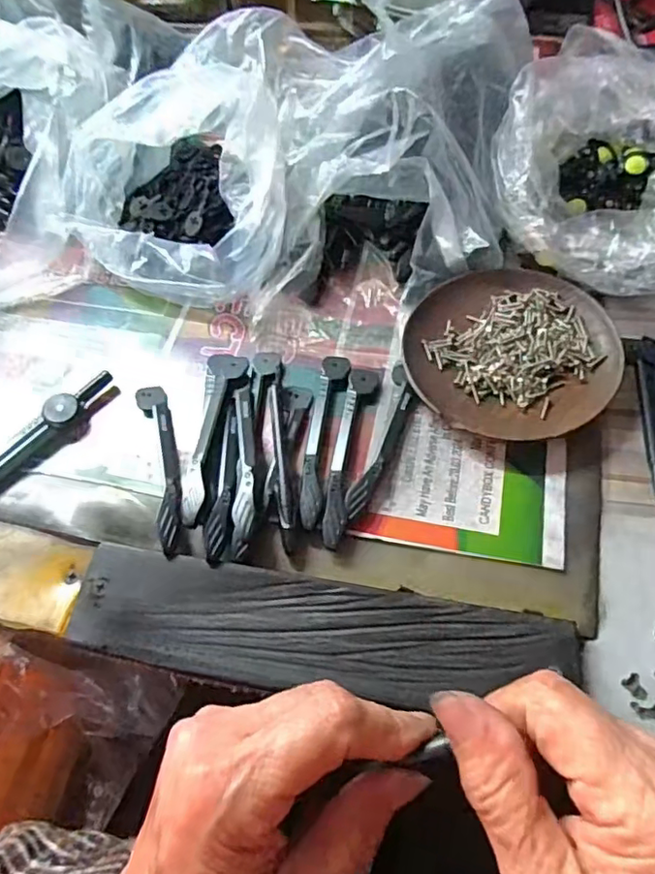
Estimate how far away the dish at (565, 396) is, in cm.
32.8
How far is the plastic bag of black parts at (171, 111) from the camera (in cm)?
37.3
